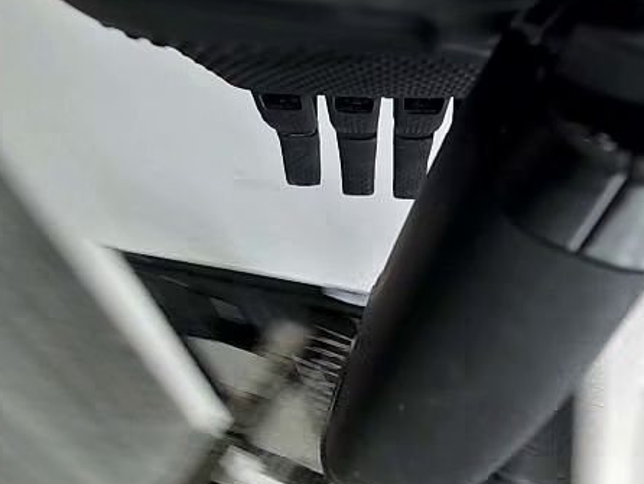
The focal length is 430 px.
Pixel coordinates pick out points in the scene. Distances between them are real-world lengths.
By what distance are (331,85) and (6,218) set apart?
77.2 centimetres

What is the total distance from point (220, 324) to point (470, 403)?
0.557 metres

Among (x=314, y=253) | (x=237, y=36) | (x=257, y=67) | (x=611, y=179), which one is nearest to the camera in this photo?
(x=611, y=179)

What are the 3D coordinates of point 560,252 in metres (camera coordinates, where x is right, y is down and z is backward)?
(0.026, 0.001, -0.045)

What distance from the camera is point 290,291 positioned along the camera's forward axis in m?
0.473

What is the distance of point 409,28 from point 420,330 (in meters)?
0.039

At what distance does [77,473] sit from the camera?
883mm

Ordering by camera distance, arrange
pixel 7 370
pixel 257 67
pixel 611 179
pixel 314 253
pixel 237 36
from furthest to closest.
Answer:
pixel 7 370 → pixel 314 253 → pixel 257 67 → pixel 237 36 → pixel 611 179

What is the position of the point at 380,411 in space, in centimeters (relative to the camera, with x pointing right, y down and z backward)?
(1.0, 2.7, -7.0)

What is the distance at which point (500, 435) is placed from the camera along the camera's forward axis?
62 mm

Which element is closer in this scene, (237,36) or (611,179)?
(611,179)

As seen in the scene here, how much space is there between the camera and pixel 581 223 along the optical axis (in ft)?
0.139

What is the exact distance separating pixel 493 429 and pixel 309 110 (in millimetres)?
94

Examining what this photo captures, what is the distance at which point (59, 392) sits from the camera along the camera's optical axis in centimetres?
83.8

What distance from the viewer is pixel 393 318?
6.3cm

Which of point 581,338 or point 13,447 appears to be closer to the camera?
point 581,338

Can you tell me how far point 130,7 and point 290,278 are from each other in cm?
40.6

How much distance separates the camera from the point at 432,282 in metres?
0.056

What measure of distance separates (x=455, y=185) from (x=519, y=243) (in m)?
0.010

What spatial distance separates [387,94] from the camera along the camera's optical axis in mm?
85

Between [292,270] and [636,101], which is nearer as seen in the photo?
[636,101]

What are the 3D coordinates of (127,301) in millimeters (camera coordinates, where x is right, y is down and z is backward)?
(-278, 85, -694)

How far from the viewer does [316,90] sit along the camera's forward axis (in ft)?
0.285
